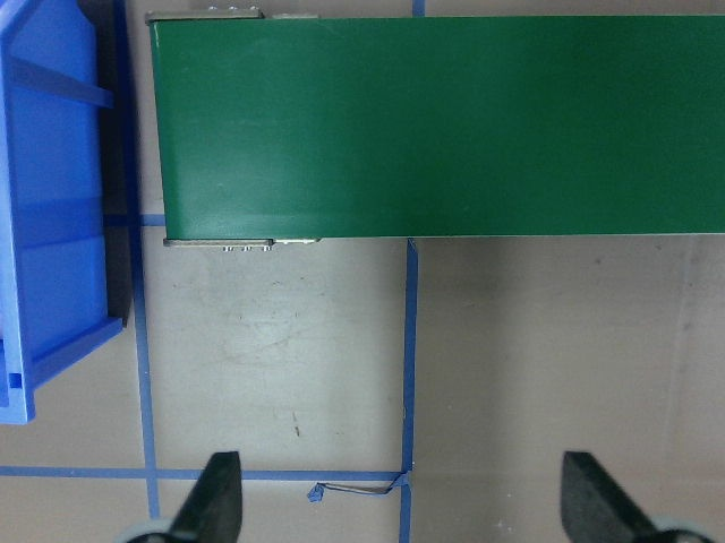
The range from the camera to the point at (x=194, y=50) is 36.0 centimetres.
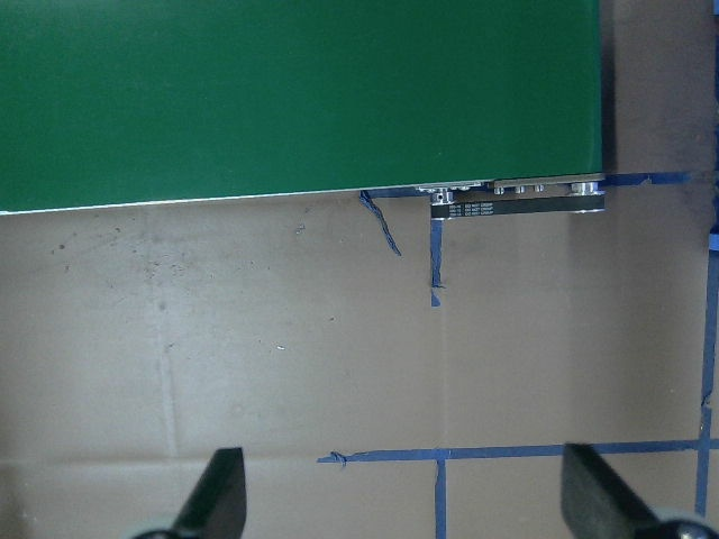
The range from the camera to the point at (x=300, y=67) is 36.8 centimetres.
